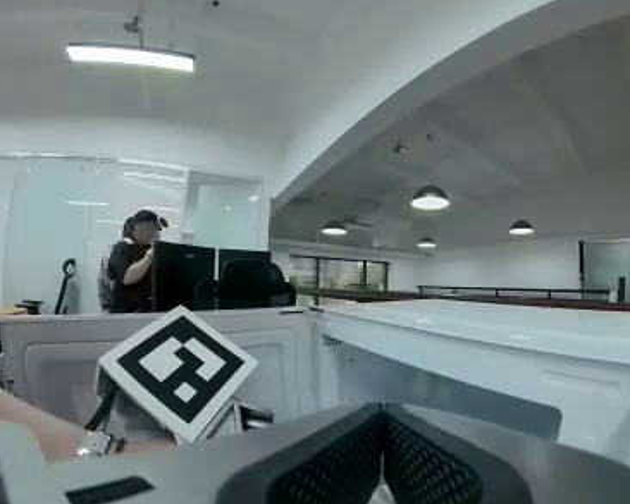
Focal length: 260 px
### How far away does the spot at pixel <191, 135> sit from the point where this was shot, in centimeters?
324.7 centimeters.

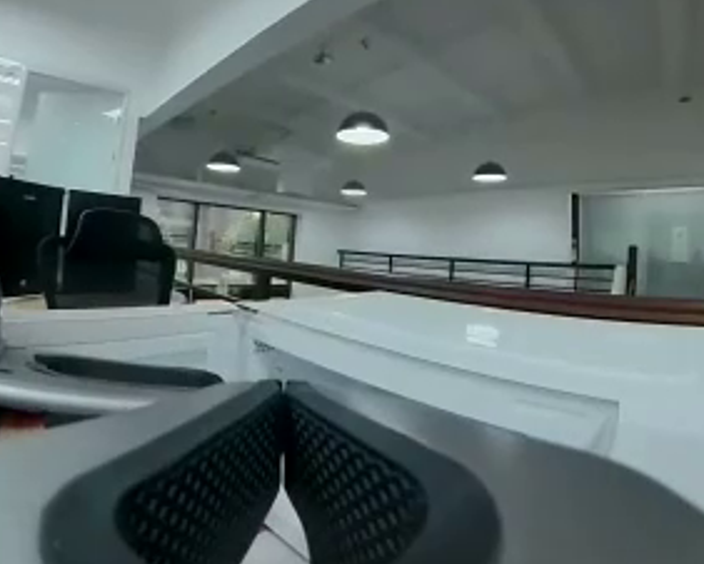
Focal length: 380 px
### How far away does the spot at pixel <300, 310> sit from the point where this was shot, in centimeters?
39.2 centimeters.

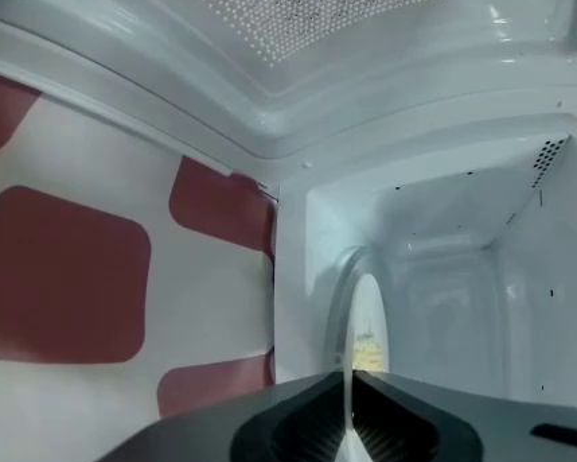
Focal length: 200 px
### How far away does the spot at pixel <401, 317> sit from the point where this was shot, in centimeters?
27.9 centimeters.

